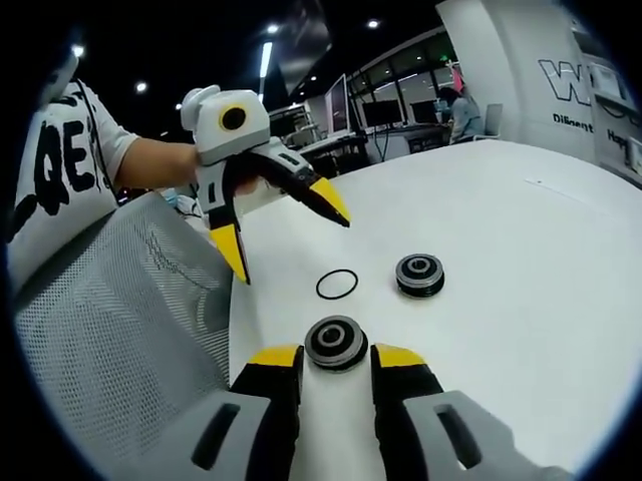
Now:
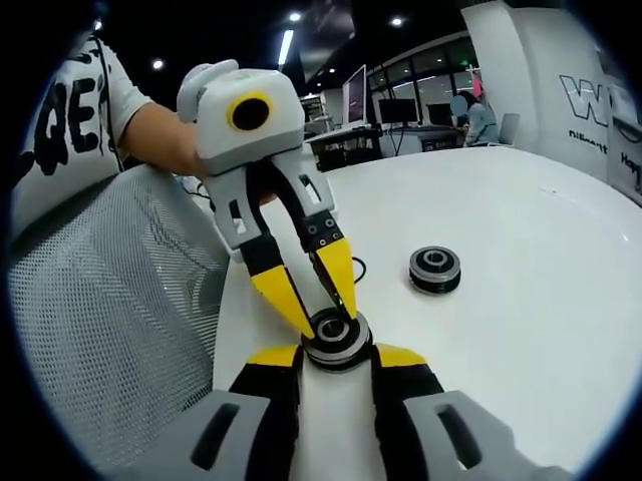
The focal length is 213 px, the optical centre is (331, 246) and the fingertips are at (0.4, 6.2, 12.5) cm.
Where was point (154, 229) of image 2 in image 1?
[155, 256]
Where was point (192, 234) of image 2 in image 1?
[190, 256]
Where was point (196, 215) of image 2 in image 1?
[192, 238]
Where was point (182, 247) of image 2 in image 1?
[181, 269]
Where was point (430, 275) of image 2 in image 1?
[416, 281]
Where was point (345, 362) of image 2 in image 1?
[343, 363]
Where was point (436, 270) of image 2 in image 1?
[421, 276]
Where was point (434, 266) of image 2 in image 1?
[418, 272]
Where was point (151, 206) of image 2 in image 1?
[150, 234]
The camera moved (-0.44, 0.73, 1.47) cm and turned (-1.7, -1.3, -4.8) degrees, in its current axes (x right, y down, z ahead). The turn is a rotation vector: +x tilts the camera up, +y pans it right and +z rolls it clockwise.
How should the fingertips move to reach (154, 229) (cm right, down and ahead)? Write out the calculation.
Same point in image 1: (155, 256)
Lens distortion: too large to triangulate
Estimated depth ≈ 17.5 cm
Right of the camera ≈ -19.5 cm
Down from the camera ≈ -1.8 cm
From the fingertips = (right, down, depth) − fingertips = (-19.5, -1.8, 17.5) − (0.4, 6.2, 12.5) = (-19.9, -8.0, 5.0) cm
Between the fingers? no
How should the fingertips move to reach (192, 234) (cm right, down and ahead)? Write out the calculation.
Same point in image 1: (190, 256)
Lens distortion: too large to triangulate
Estimated depth ≈ 23.6 cm
Right of the camera ≈ -18.3 cm
Down from the camera ≈ -1.5 cm
From the fingertips = (right, down, depth) − fingertips = (-18.3, -1.5, 23.6) − (0.4, 6.2, 12.5) = (-18.7, -7.7, 11.1) cm
Between the fingers? no
